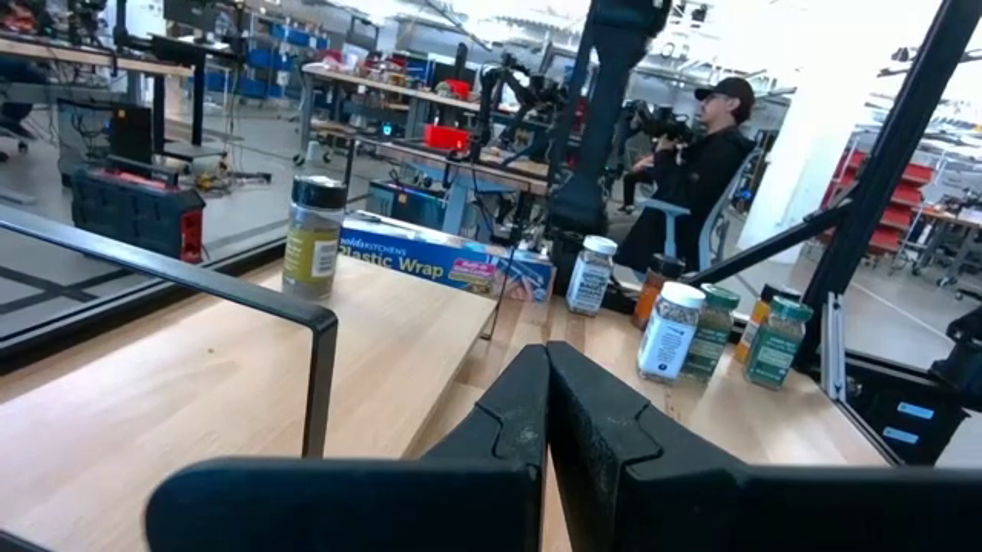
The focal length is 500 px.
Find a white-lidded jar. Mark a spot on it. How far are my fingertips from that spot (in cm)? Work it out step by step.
Where the fingertips would meet: at (540, 366), depth ≈ 11.0 cm
White-lidded jar: at (672, 321), depth ≈ 53.2 cm
Forward = object depth - fingertip depth = 53.2 - 11.0 = 42.2 cm
Right of the fingertips ≈ 18.1 cm
Down from the fingertips ≈ 2.5 cm
Total distance = √(forward² + right² + down²) = √(42.2² + 18.1² + 2.5²) = 46.0 cm
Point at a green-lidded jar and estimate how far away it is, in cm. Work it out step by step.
Pixel: (778, 336)
Opposite edges: (759, 383), (795, 300)
Span in the image = √((795 - 759)² + (383 - 300)²) = 90 px
Physical span ≈ 11.1 cm
Distance = focal length · physical span / span in the image = 500 · 11.1 / 90 = 61.7 cm
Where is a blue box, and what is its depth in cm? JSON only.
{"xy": [454, 261], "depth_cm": 67.6}
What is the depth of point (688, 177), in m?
1.95
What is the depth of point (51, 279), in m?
1.82
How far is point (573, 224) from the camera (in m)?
0.72
